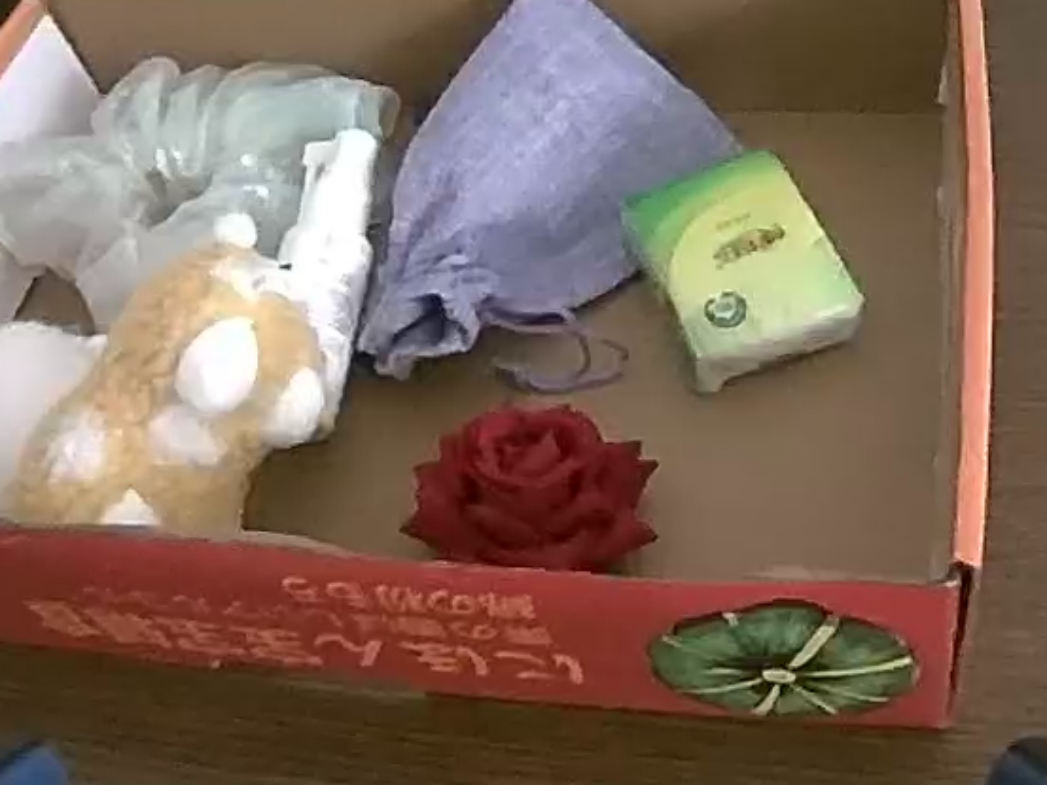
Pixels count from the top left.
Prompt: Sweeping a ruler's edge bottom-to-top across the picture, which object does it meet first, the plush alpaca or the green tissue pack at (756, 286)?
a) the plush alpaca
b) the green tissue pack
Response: a

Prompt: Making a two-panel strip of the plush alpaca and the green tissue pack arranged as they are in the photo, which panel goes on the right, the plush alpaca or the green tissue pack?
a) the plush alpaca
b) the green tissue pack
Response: b

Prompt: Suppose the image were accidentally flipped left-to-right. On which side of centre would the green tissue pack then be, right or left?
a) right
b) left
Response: b

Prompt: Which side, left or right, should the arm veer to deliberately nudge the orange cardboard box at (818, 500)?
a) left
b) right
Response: b

